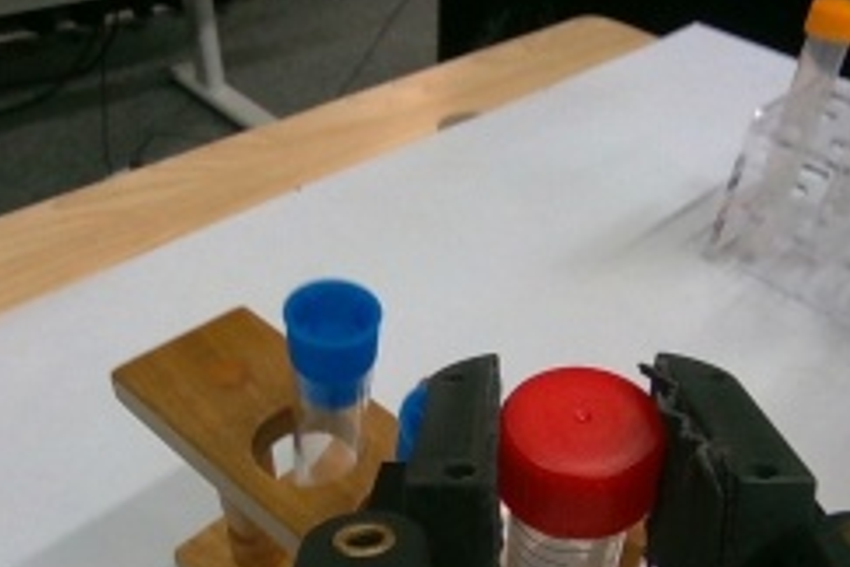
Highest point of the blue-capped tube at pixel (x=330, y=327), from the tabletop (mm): 122
